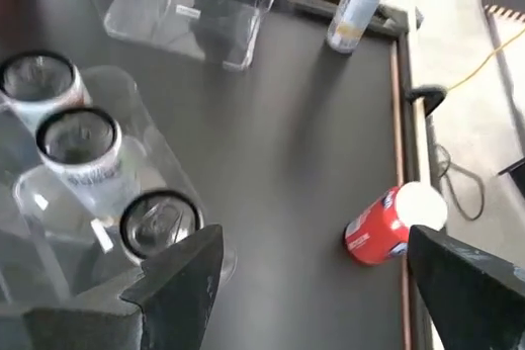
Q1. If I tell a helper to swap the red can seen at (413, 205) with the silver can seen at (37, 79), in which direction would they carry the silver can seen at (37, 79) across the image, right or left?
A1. right

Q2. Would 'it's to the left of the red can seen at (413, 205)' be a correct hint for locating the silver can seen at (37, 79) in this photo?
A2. yes

